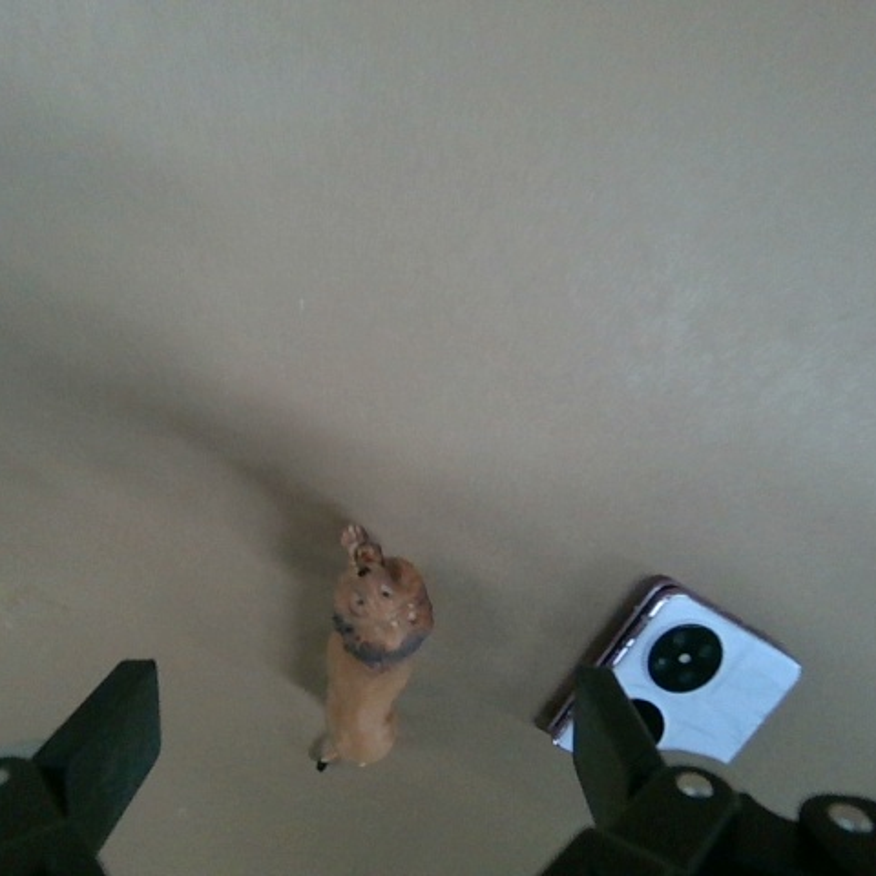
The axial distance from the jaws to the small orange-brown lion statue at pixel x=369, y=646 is 5 centimeters.
